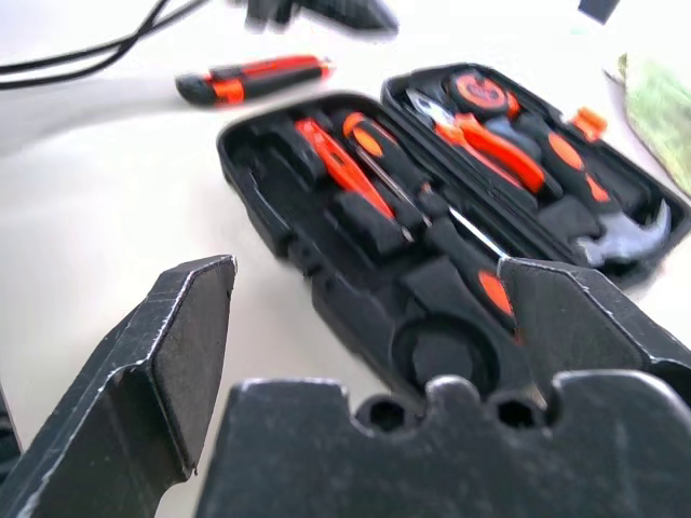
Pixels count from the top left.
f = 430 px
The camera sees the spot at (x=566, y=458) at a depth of 4.3 cm.
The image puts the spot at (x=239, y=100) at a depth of 34.7 cm.
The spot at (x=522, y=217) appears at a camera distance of 27.0 cm.
